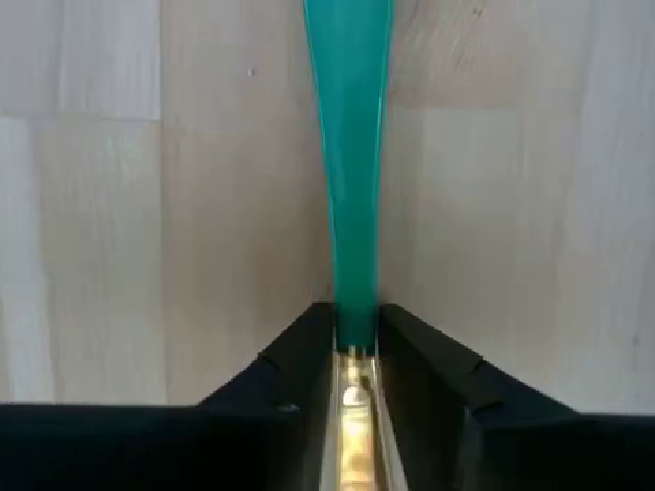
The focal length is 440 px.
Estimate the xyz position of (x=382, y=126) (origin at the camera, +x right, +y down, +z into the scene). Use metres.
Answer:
(0.011, -0.025, 0.093)

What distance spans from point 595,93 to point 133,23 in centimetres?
10.0

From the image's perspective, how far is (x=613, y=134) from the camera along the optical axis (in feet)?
0.316

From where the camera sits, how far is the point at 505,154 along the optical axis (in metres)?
0.098

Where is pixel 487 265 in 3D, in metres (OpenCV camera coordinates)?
(0.036, 0.004, 0.102)

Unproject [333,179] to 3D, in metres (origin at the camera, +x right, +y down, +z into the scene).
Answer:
(0.001, -0.014, 0.093)

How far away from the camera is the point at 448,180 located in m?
0.099

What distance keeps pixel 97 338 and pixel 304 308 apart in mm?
54

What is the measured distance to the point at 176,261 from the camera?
105 millimetres

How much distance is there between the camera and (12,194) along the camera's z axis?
10.3 cm

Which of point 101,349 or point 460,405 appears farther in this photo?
point 101,349

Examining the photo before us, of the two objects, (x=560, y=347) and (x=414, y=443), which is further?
(x=560, y=347)

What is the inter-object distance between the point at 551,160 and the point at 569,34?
0.025 m

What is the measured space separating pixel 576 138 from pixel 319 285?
0.064 metres

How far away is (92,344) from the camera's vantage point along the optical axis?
0.110 m

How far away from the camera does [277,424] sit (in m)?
0.036

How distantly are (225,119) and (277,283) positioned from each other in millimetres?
39

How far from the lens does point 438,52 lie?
0.309ft

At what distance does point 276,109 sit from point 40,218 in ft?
0.210

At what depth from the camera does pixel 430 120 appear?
0.318ft

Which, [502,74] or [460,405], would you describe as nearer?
[460,405]
